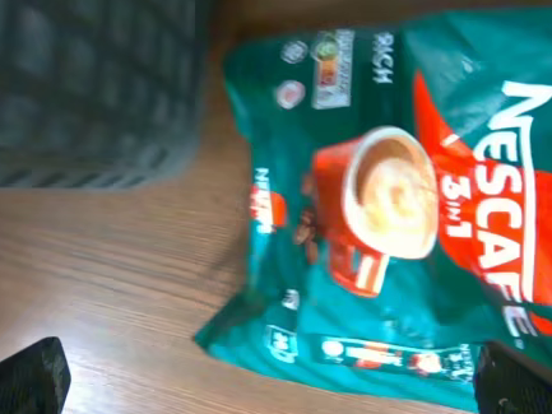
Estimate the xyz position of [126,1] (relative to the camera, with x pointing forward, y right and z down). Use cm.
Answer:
(20.4, -7.4, -10.2)

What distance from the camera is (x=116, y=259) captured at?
33.6 cm

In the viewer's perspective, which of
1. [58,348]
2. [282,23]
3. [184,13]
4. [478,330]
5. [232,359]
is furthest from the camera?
[282,23]

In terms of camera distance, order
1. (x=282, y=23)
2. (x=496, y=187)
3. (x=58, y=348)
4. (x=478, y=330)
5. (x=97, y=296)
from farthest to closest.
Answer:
(x=97, y=296) → (x=282, y=23) → (x=496, y=187) → (x=478, y=330) → (x=58, y=348)

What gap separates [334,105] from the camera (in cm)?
19.3

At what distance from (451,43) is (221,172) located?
17.9 centimetres

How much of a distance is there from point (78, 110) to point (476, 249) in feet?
0.641

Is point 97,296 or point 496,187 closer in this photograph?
point 496,187

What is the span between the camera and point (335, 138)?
190 mm

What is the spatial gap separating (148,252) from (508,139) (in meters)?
0.258

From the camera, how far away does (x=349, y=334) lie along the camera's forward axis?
18.7cm

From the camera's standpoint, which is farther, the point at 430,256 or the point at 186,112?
the point at 186,112

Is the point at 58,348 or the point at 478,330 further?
the point at 478,330

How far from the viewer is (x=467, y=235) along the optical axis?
0.657 feet

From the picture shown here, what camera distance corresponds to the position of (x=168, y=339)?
0.317m

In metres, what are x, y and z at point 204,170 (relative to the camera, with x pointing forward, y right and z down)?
(0.316, -0.054, -0.028)

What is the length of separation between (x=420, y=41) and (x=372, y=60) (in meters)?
0.023

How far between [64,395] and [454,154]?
18.8 centimetres

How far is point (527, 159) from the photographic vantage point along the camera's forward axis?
0.205m

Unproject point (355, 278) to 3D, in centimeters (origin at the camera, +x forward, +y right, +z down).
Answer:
(18.3, 3.5, 3.2)

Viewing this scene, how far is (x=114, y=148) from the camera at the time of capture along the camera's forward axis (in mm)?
215

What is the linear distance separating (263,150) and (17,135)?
0.413 ft

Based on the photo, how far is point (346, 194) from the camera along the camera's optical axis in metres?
0.185
